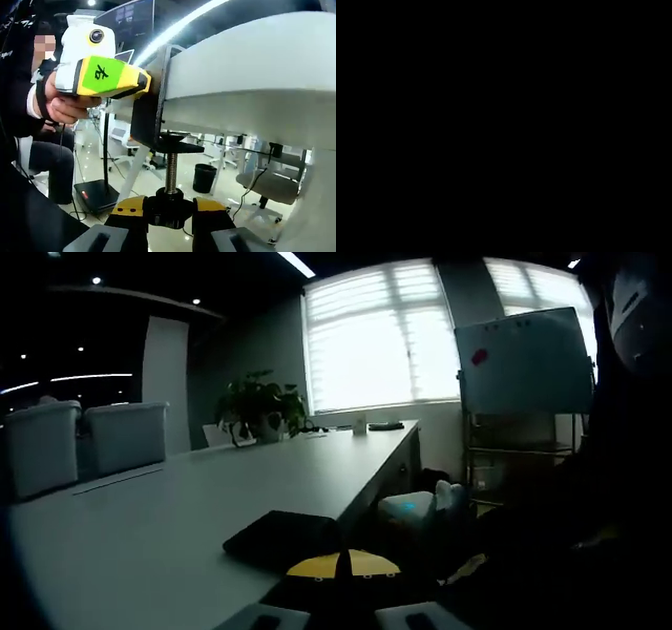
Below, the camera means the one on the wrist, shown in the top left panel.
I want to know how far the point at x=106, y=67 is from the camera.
65 millimeters.
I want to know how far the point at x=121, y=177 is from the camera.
1399 millimeters.
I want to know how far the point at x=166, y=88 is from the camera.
63 millimeters.
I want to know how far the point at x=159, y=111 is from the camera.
64 millimeters.
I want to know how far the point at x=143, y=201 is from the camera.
89 millimeters.
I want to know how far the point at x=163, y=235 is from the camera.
635 millimeters.
